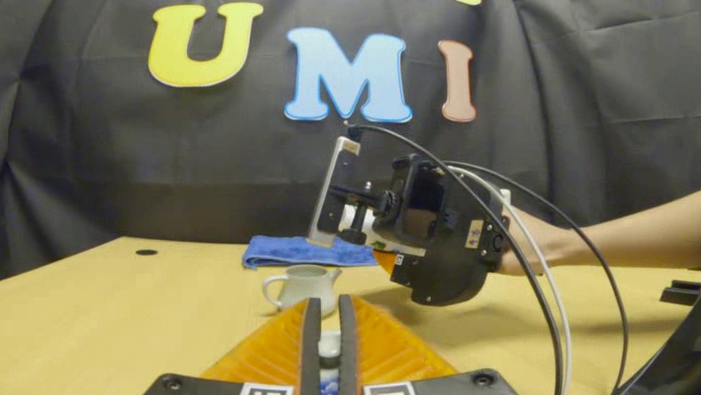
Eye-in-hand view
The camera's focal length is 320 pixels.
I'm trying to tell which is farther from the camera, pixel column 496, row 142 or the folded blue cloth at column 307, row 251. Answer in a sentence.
Ranking pixel column 496, row 142 and the folded blue cloth at column 307, row 251 by depth, the farther comes out as pixel column 496, row 142.

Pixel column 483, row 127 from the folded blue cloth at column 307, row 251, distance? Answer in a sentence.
The distance of pixel column 483, row 127 from the folded blue cloth at column 307, row 251 is about 30.1 in.

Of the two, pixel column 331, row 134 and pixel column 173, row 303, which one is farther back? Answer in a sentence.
Checking pixel column 331, row 134 against pixel column 173, row 303, the farther from the camera turns out to be pixel column 331, row 134.

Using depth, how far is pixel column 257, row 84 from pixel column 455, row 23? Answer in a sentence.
In the real scene, pixel column 257, row 84 and pixel column 455, row 23 are separated by 31.4 in, point to point.

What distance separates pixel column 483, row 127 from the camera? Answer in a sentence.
From the lens, pixel column 483, row 127 is about 39.1 in away.

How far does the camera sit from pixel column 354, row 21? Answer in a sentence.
Measured from the camera, pixel column 354, row 21 is 34.1 in away.

